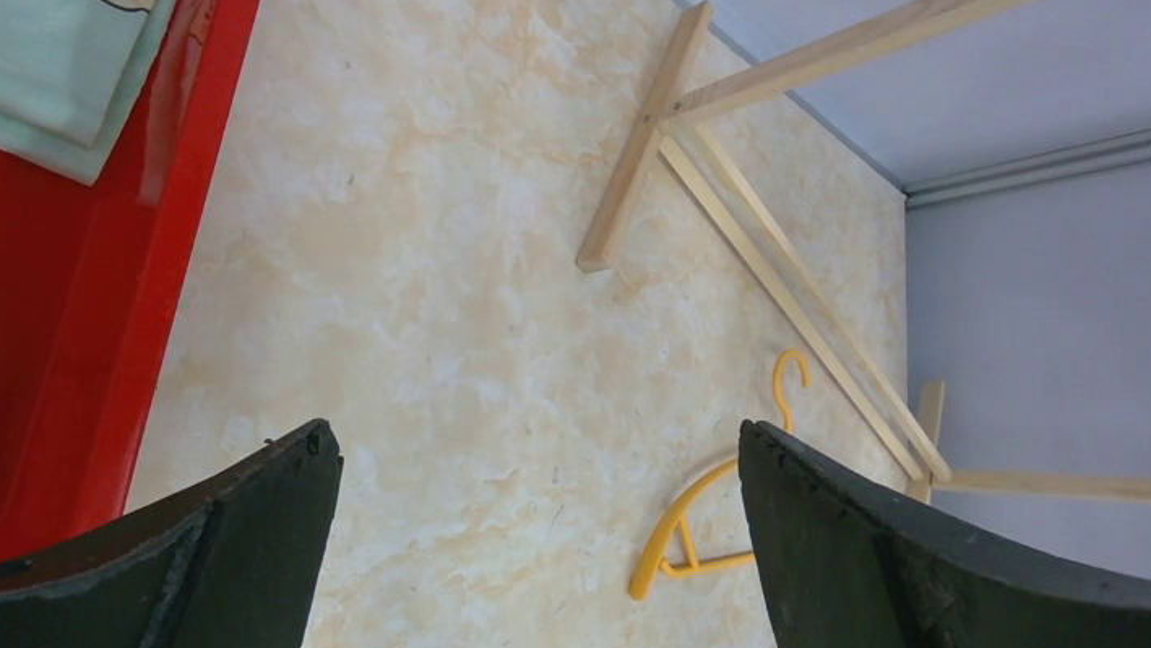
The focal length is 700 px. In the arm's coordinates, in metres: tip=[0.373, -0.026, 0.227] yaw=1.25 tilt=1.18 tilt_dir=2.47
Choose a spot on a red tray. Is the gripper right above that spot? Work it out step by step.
Red tray: pixel (12, 273)
Going straight down, the gripper lands at: (223, 458)
Error right in the picture ~ -0.086 m
Error up in the picture ~ 0.064 m
Picture right, in the arm's axes = (cos(yaw), sin(yaw)) = (cos(1.25), sin(1.25)) = (0.315, 0.949)
Picture up, in the arm's axes = (-sin(yaw), cos(yaw)) = (-0.949, 0.315)
Move = error right * picture right + error up * picture up = -0.086 * (0.315, 0.949) + 0.064 * (-0.949, 0.315) = (-0.088, -0.061) m
Target = tip + move = (0.373, -0.026) + (-0.088, -0.061) = (0.285, -0.087) m
Distance to move = sqrt((-0.088)**2 + (-0.061)**2) = 0.107 m
Lined up (within 0.02 m)? 0.107 >= 0.02, so no
